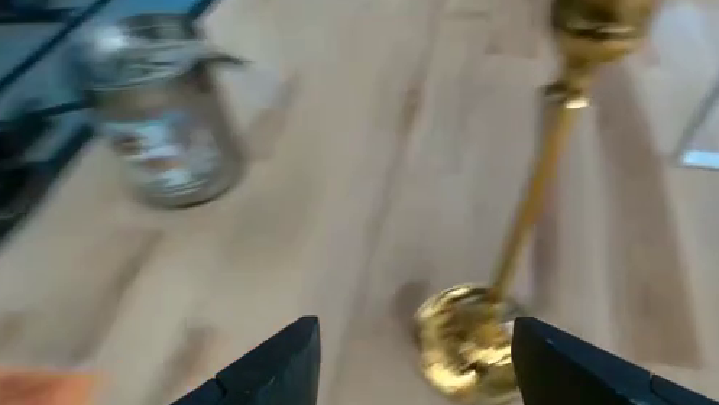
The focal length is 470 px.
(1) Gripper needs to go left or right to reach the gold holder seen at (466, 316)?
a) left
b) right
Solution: b
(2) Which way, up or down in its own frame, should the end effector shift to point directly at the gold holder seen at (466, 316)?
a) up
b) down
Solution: b
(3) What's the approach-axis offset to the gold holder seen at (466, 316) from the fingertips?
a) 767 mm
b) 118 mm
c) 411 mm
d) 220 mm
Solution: b
